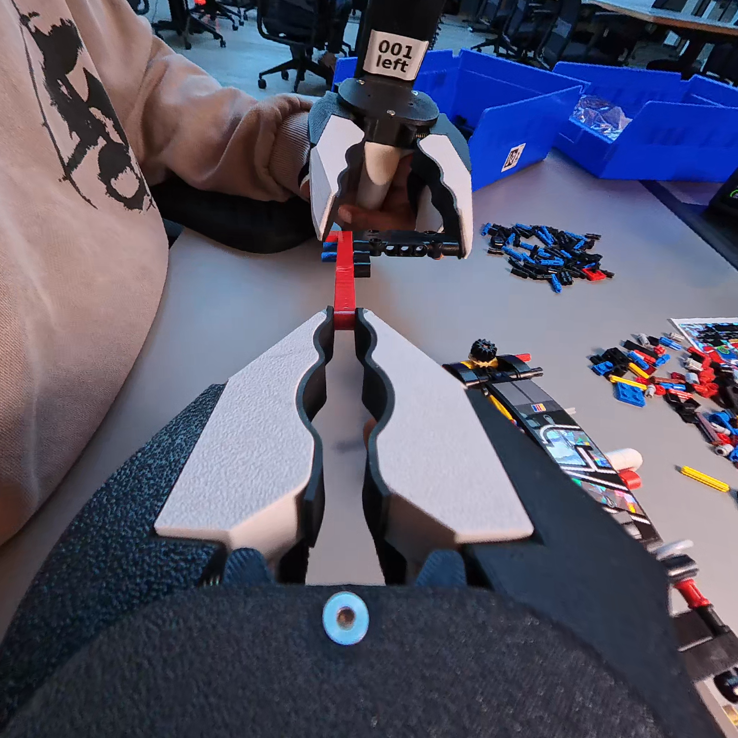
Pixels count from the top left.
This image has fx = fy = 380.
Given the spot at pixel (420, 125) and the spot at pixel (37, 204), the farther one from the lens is the spot at pixel (420, 125).
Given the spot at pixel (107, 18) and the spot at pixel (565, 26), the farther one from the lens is the spot at pixel (565, 26).
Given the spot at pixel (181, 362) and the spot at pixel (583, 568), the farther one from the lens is the spot at pixel (181, 362).
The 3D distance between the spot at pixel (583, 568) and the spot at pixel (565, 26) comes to 393.3cm.
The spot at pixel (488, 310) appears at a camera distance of 32.9cm.
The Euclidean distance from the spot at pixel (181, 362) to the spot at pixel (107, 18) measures 28.4cm.
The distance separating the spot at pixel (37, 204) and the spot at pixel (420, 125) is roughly 23.2cm.
